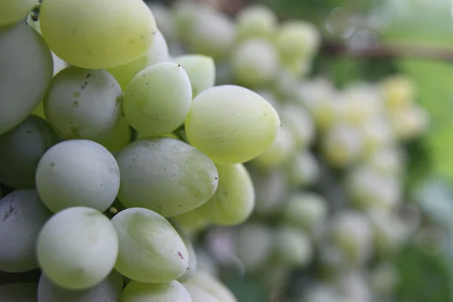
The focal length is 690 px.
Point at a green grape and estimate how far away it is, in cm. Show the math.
Pixel: (165, 176)
Opposite edges: (119, 169), (217, 183)
Apparent span = √((217 − 119)² + (183 − 169)²) = 99 px
Actual span ≈ 2.5 cm
Depth = focal length × actual span ÷ apparent span = 690 × 2.5 ÷ 99 = 17.4 cm
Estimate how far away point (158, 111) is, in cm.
17.7
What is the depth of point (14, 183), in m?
0.18
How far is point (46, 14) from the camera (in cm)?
16.7
